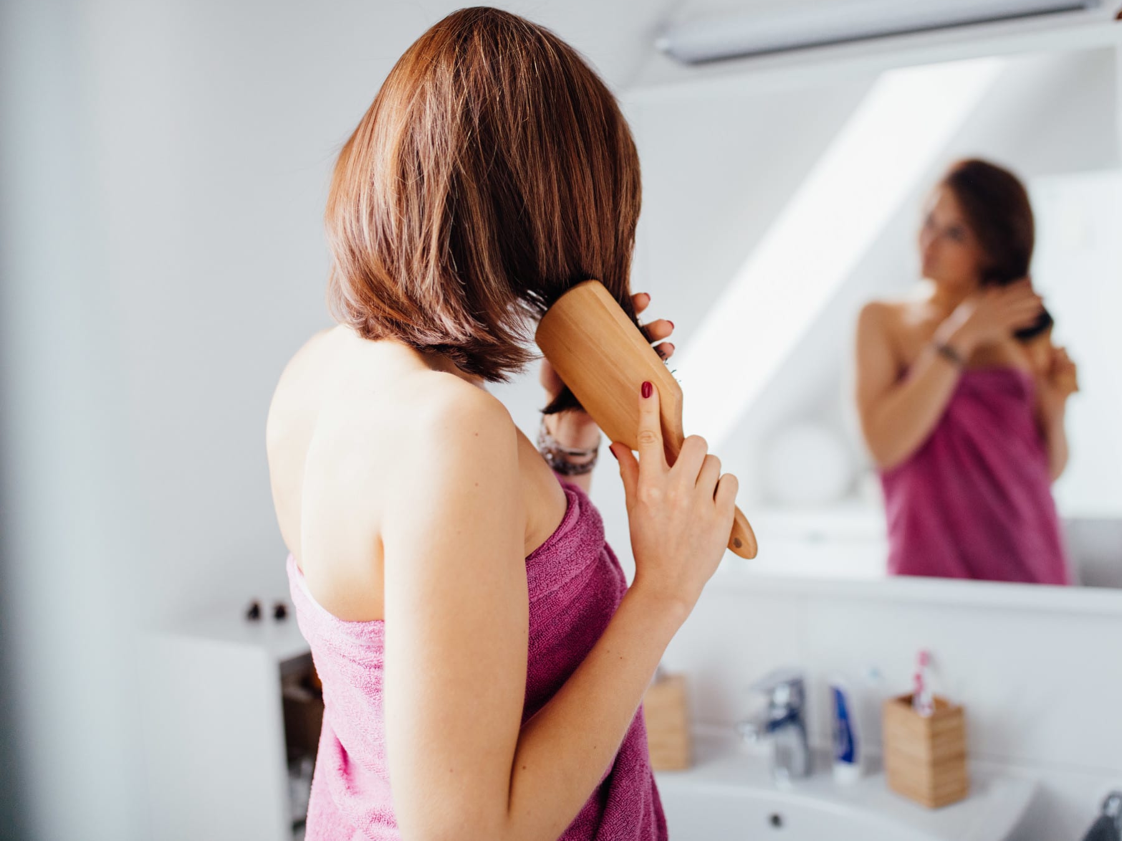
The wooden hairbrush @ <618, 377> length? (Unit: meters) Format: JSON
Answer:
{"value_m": 0.22}
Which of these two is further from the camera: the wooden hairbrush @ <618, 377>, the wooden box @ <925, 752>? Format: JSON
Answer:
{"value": "wooden box"}
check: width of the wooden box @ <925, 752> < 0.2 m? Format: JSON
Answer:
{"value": true}
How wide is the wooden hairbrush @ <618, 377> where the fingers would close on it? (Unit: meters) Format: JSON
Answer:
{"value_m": 0.06}
